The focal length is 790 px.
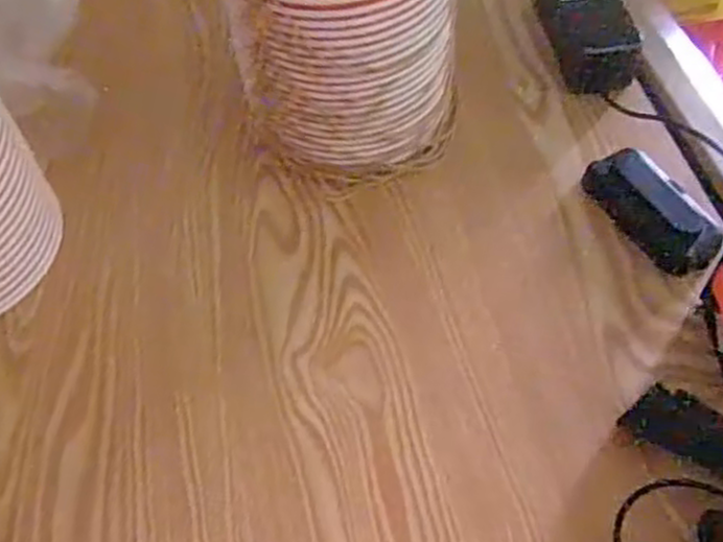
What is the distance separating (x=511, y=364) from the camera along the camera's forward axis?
523mm

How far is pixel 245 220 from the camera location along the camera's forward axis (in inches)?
23.39

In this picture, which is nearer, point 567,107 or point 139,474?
point 139,474

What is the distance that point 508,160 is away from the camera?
61.5 centimetres

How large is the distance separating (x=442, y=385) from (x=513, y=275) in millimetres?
103

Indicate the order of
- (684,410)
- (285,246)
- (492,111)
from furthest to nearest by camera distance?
(492,111) > (285,246) > (684,410)

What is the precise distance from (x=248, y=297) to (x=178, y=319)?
0.050m

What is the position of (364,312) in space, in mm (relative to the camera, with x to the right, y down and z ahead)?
(2, 29, 548)

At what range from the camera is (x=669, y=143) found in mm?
625

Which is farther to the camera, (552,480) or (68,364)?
(68,364)

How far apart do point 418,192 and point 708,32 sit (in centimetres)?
57.1

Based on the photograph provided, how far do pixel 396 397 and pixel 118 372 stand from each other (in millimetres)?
187

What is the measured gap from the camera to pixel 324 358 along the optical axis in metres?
0.528

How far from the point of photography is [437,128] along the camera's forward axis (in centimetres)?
63.0

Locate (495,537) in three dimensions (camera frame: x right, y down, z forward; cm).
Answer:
(7.8, 15.5, 46.2)

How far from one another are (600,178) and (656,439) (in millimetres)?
208

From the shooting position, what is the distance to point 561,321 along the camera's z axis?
54.0 centimetres

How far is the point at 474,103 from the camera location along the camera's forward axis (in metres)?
0.649

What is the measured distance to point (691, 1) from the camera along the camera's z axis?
38.34 inches

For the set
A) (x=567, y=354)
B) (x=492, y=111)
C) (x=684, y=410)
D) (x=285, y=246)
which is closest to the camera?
(x=684, y=410)

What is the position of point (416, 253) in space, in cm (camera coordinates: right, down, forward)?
(4.0, -1.3, 57.4)

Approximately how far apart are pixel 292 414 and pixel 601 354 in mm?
208

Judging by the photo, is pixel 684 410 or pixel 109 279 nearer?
pixel 684 410
